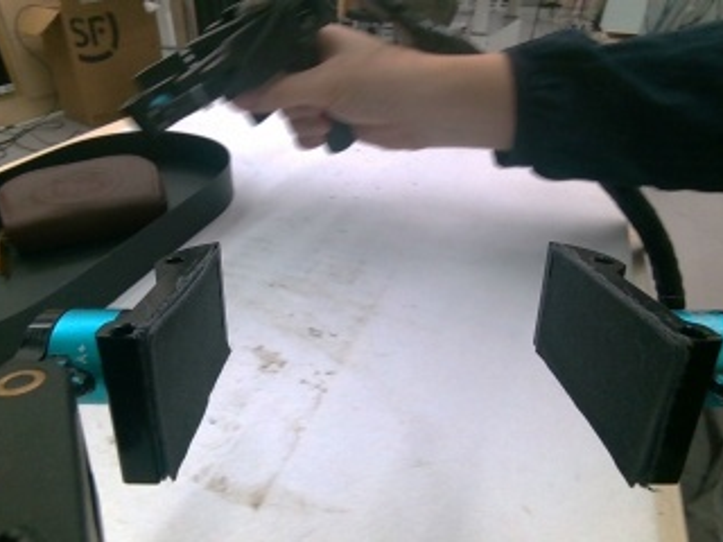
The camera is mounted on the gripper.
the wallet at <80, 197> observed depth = 323 mm
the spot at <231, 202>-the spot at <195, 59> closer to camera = the spot at <195, 59>
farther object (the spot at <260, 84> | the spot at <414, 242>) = the spot at <414, 242>
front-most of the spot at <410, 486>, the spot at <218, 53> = the spot at <410, 486>
